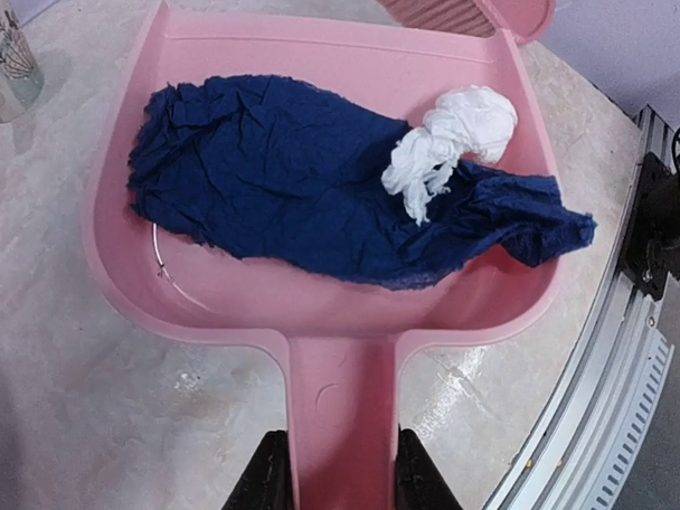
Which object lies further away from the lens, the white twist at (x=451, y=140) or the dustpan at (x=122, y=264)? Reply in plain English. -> The white twist is further away.
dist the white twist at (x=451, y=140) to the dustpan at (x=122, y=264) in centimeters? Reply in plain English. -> Roughly 10.4 centimeters in a straight line.
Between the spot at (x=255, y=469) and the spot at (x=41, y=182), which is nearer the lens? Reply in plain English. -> That would be the spot at (x=255, y=469).
